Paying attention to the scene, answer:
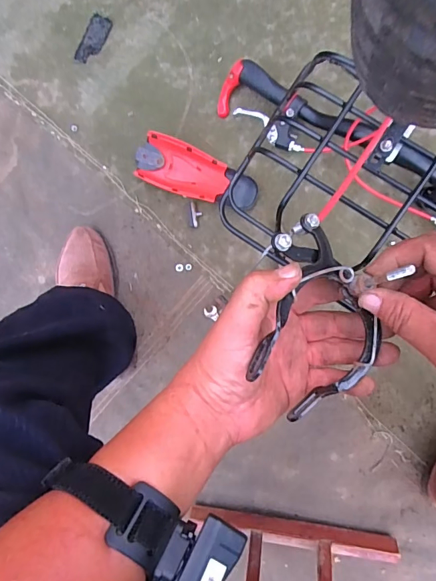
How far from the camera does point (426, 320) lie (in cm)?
25.4

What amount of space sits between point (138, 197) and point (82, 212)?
4.08 inches

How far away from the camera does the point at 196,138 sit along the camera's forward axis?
0.688 m

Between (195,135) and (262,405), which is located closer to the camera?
(262,405)

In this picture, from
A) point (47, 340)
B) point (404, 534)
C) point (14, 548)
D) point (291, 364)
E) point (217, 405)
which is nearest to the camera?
point (14, 548)

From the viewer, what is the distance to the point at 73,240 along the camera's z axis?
2.230 ft

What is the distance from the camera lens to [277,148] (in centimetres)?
63.8

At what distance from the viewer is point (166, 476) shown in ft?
0.832

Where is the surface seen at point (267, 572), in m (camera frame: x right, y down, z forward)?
(0.080, 0.452, 0.668)

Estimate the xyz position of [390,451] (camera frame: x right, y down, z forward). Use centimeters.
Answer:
(26.5, 24.7, 64.1)

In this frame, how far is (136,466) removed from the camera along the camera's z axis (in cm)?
25.2

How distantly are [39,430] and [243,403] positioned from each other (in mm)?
146

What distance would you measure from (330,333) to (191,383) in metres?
0.115

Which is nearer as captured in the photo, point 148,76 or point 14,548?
point 14,548

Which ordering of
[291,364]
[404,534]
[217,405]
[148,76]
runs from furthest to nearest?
[148,76] > [404,534] > [291,364] > [217,405]

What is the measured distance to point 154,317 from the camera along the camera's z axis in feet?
2.303

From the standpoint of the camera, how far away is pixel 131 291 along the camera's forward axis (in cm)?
70.6

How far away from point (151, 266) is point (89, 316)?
0.212m

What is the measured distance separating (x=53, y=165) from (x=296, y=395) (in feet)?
1.991

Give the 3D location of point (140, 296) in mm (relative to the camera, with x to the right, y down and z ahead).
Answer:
(-131, 11, 704)

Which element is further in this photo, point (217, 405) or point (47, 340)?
point (47, 340)

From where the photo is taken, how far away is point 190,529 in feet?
0.870

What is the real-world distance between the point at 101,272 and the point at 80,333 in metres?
0.222
